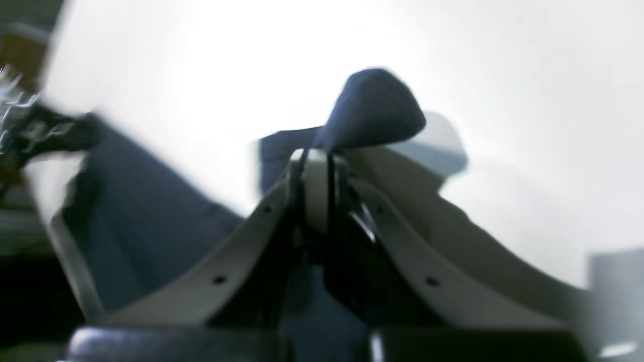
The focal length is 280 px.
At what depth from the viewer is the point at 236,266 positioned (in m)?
0.06

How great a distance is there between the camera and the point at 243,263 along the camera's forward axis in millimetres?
63

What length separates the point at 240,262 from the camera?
63 mm

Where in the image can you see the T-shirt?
[373,107]

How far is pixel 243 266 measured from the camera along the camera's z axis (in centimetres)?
6.2

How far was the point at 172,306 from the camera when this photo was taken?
0.05 m

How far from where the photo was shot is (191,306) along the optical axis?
0.165 feet
